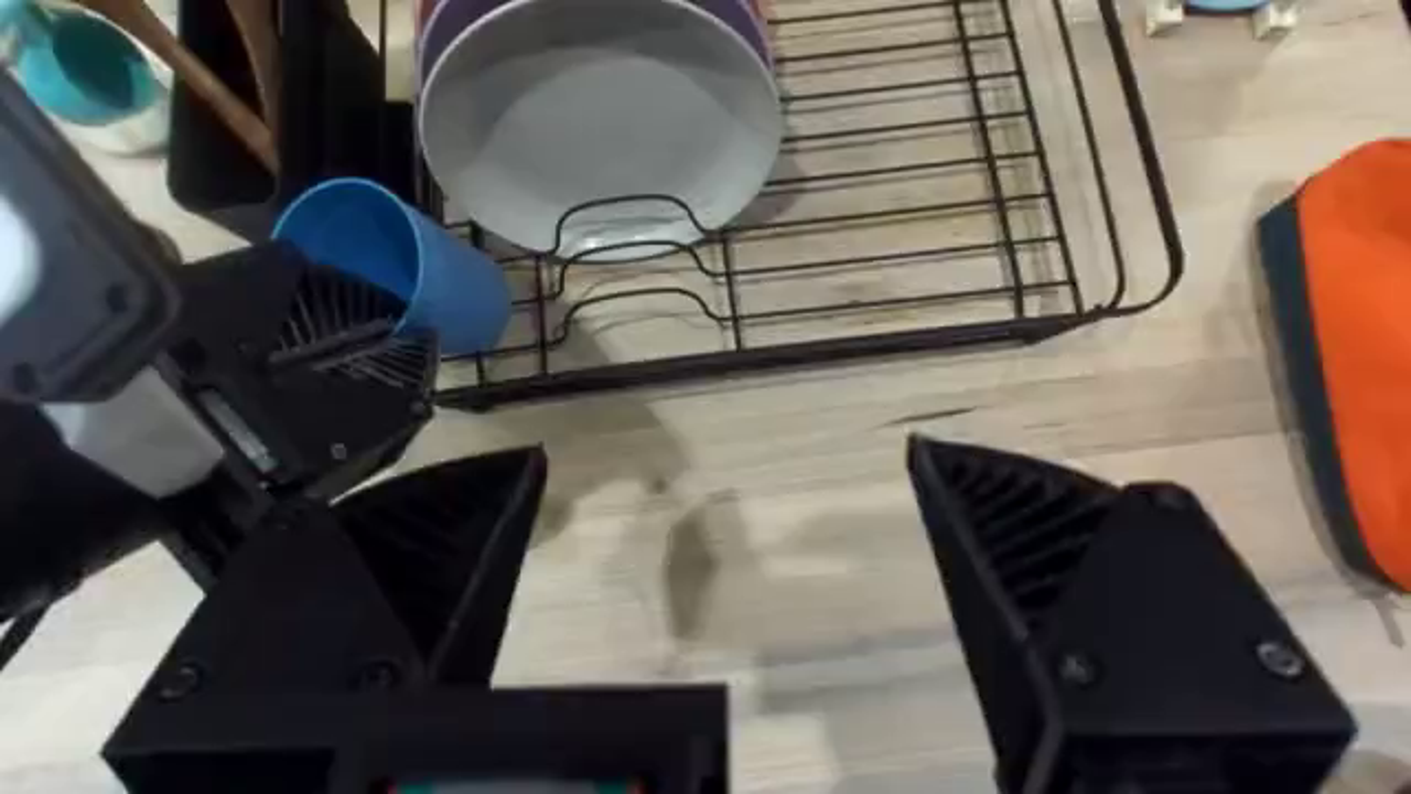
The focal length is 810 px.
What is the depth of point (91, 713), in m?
0.428
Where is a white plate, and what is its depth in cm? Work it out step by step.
Location: (600, 100)
Endpoints: (419, 130), (781, 130)
Size in pixels = 781 − 419 = 362 px
Real size ≈ 17.5 cm
Distance from the camera = focal length × real size / size in pixels = 810 × 17.5 / 362 = 39.2 cm
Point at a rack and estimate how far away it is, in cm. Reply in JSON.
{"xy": [905, 250], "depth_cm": 47.6}
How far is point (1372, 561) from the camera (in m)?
0.418
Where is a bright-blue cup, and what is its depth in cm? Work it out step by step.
Location: (349, 223)
Endpoints: (299, 197), (501, 332)
Size in pixels = √((501 − 299)² + (332 − 197)²) = 243 px
Real size ≈ 10.8 cm
Distance from the camera = focal length × real size / size in pixels = 810 × 10.8 / 243 = 36.0 cm
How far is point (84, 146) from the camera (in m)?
0.509
